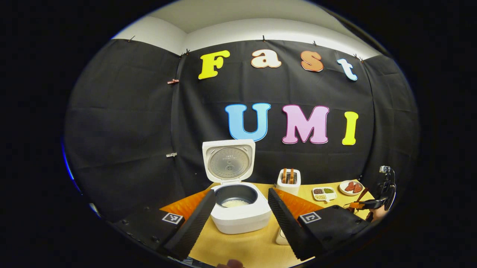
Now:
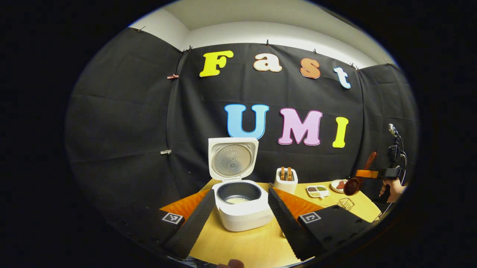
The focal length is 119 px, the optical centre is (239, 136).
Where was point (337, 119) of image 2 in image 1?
[346, 114]
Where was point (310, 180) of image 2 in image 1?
[317, 181]
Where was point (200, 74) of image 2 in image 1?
[199, 77]
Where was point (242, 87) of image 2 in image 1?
[241, 86]
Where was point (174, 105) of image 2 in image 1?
[176, 109]
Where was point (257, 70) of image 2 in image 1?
[255, 67]
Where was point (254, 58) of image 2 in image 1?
[251, 55]
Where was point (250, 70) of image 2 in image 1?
[248, 68]
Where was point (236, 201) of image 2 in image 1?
[233, 205]
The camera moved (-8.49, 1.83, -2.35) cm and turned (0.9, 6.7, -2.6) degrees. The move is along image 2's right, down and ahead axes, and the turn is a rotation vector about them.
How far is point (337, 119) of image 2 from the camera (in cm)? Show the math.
Same point in image 1: (346, 114)
Lens distortion: too large to triangulate
Depth by eye ≈ 74.6 cm
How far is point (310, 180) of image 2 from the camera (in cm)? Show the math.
Same point in image 1: (317, 181)
Lens distortion: too large to triangulate
Depth by eye ≈ 82.8 cm
